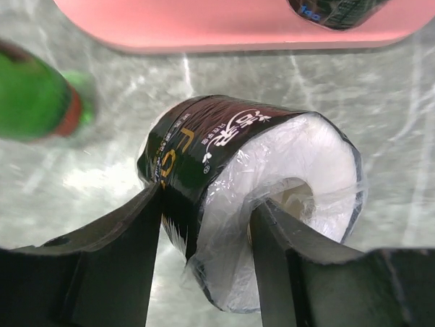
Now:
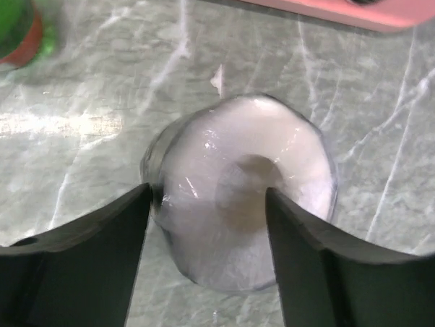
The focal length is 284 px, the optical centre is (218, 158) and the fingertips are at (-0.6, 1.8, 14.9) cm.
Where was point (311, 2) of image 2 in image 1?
[294, 39]
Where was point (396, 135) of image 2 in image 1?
[417, 142]
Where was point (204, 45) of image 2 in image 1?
[207, 93]
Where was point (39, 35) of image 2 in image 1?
[79, 110]
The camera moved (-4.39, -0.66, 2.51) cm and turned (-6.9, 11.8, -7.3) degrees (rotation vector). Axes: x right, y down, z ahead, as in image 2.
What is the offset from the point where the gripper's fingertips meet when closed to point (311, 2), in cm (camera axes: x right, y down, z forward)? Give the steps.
Same point in image 1: (294, 39)
Lens distortion: small
With the camera's turn undone = (294, 39) rotated by (6.9, -11.8, 7.3) degrees = (253, 10)
Parallax in x = 253 - 311 = -58 px
Pixels from centre = 253 - 218 = 35 px
Depth = (focal length × move right - pixels from centre × move ahead) / parallax = (284 × (-4.39) - 35 × 2.51) / (-58) = (-1246.76 - 87.85) / (-58) = -1334.61 / (-58) = 23.0 cm
Right of the camera ≈ 7.6 cm
Down from the camera ≈ -12.8 cm
From the fingertips = (right, down, depth) - fingertips = (7.6, -12.8, 23.0) - (-0.6, 1.8, 14.9) = (8.2, -14.6, 8.1) cm
Between the fingers? no
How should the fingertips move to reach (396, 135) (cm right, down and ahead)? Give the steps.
Same point in image 1: (417, 142)
Lens distortion: small
With the camera's turn undone = (417, 142) rotated by (6.9, -11.8, 7.3) degrees = (344, 130)
Parallax in x = 344 - 396 = -52 px
Pixels from centre = 344 - 218 = 126 px
Depth = (focal length × move right - pixels from centre × move ahead) / parallax = (284 × (-4.39) - 126 × 2.51) / (-52) = (-1246.76 - 316.26) / (-52) = -1563.02 / (-52) = 30.1 cm
Right of the camera ≈ 19.0 cm
Down from the camera ≈ -2.5 cm
From the fingertips = (right, down, depth) - fingertips = (19.0, -2.5, 30.1) - (-0.6, 1.8, 14.9) = (19.6, -4.3, 15.2) cm
Between the fingers? no
